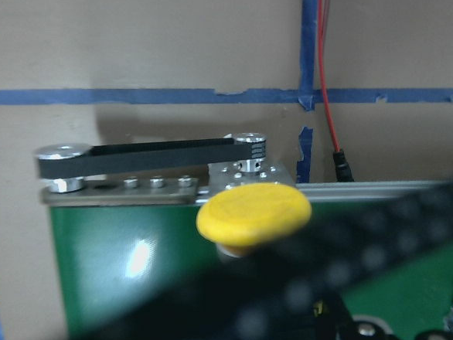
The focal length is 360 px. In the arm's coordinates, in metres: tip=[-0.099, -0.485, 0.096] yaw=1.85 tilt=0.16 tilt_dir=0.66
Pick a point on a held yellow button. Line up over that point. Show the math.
Held yellow button: at (253, 213)
Going straight down, the gripper lands at: (247, 210)
Error right in the picture ≈ -0.005 m
Error up in the picture ≈ 0.038 m
Picture right, in the arm's axes = (cos(yaw), sin(yaw)) = (cos(1.85), sin(1.85)) = (-0.276, 0.961)
Picture up, in the arm's axes = (-sin(yaw), cos(yaw)) = (-0.961, -0.276)
Move = error right × picture right + error up × picture up = -0.005 × (-0.276, 0.961) + 0.038 × (-0.961, -0.276) = (-0.035, -0.015) m
New position = tip + move = (-0.099, -0.485) + (-0.035, -0.015) = (-0.134, -0.500) m
Length of the move = √((-0.035)² + (-0.015)²) = 0.038 m
Lined up before the move (within 0.02 m)? 0.038 ≥ 0.02, so no
